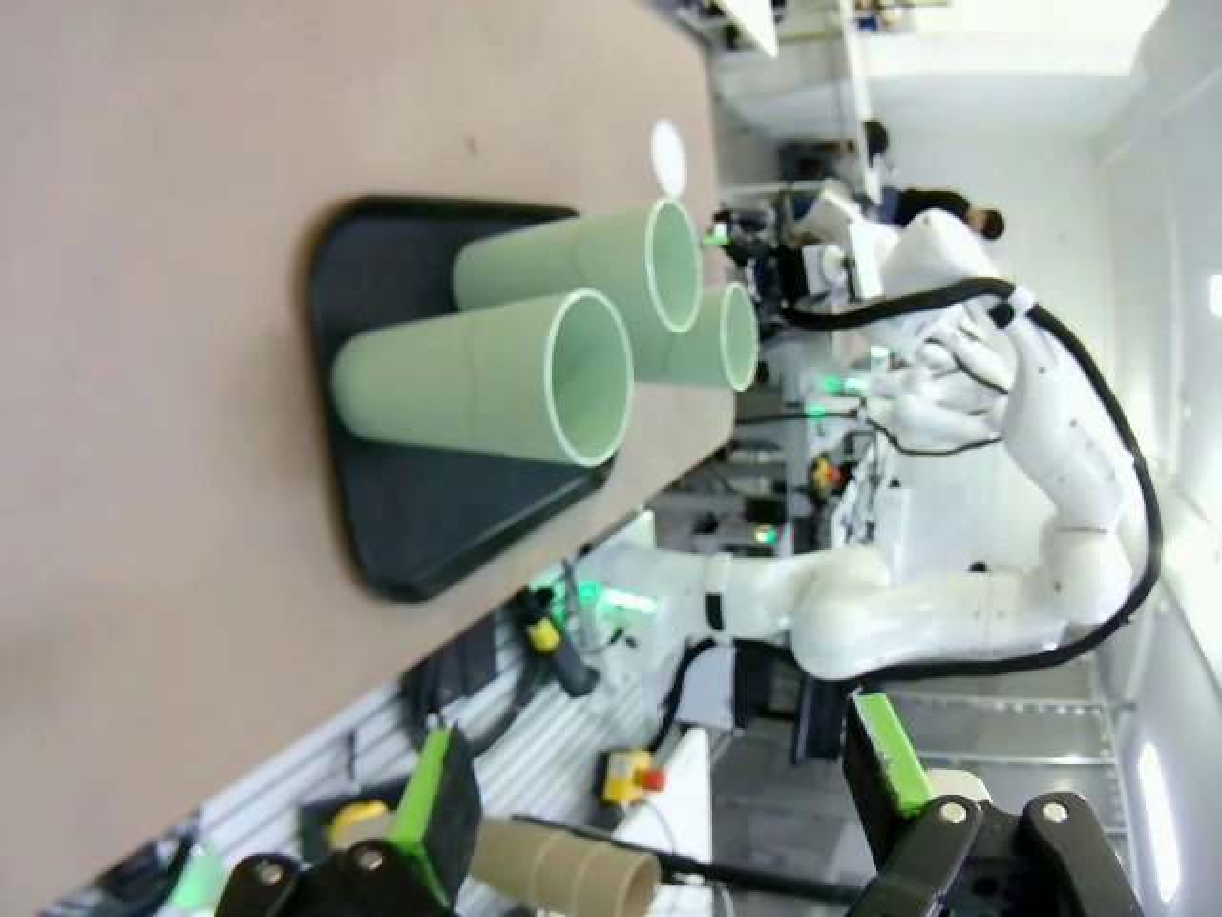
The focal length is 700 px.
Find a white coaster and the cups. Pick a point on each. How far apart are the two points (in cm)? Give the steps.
White coaster: at (667, 153), depth ≈ 79.2 cm
Cups: at (487, 373), depth ≈ 31.9 cm
Offset across the image ≈ 36.5 cm
Depth offset = 79.2 − 31.9 = 47.3 cm
Total distance = √(offset across the image² + depth offset²) = √(36.5² + 47.3²) = 59.7 cm
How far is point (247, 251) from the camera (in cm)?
32.4
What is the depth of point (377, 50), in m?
0.383
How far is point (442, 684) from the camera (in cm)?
67.4
